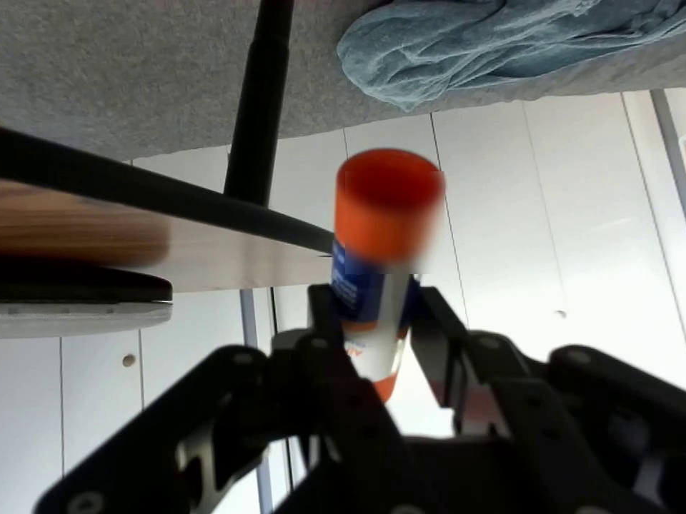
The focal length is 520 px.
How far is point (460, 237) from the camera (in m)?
2.10
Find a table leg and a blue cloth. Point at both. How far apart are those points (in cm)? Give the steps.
Table leg: at (258, 108), depth ≈ 37.2 cm
Blue cloth: at (463, 49), depth ≈ 74.0 cm
Gap in the image plane ≈ 33.3 cm
Depth gap = 74.0 − 37.2 = 36.8 cm
Distance = √(gap in the image plane² + depth gap²) = √(33.3² + 36.8²) = 49.6 cm
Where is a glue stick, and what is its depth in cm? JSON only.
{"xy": [366, 285], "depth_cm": 14.5}
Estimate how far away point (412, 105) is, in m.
1.03
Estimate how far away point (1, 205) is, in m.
0.17
